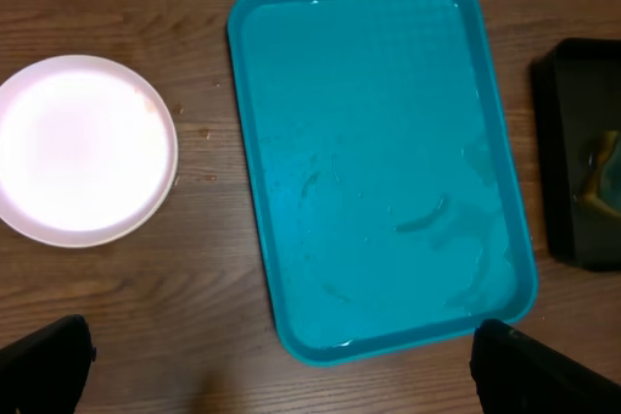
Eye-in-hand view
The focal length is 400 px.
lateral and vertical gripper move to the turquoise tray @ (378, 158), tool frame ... right: 10.8 centimeters and down: 8.7 centimeters
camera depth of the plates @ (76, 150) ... 39.4 centimeters
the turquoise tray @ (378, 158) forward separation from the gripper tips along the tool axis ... 35.1 centimeters
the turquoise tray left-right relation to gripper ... right
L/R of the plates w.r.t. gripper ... left
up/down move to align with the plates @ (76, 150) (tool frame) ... down: 6.0 centimeters
